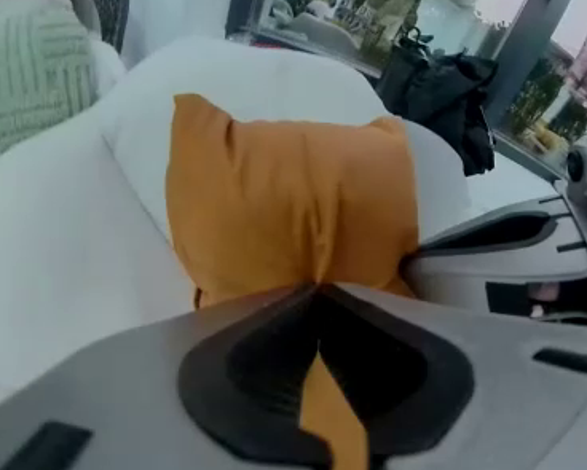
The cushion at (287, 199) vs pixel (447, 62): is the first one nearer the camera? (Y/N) Y
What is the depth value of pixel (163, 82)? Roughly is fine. ~0.21 m
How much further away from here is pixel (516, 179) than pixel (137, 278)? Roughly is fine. ~0.48 m
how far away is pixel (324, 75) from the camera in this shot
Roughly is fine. ~0.32 m
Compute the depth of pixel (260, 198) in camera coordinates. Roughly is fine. ~0.12 m
